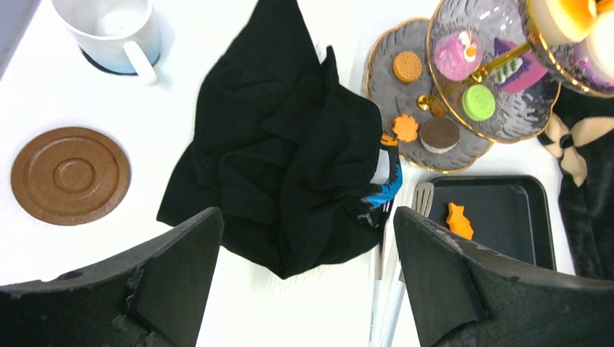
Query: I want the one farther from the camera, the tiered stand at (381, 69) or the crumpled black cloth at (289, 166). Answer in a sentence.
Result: In terms of distance to the camera, between the tiered stand at (381, 69) and the crumpled black cloth at (289, 166) the larger belongs to the tiered stand.
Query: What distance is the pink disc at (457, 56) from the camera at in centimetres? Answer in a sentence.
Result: The pink disc at (457, 56) lies at roughly 35.2 cm from the camera.
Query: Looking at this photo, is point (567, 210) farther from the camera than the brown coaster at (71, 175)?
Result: Yes
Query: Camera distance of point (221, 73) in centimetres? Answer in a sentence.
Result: From where the picture was taken, point (221, 73) is about 38.2 cm away.
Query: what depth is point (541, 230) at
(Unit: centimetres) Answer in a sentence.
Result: From where the picture was taken, point (541, 230) is about 51.7 cm away.
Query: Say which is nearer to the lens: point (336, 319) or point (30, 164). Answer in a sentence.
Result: Looking at point (336, 319) and point (30, 164), the camera sits closer to point (30, 164).
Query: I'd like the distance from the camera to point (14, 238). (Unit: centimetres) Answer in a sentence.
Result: The distance between the camera and point (14, 238) comes out to 32.8 cm.
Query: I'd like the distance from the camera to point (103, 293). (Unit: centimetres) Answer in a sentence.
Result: From the lens, point (103, 293) is about 6.3 cm away.
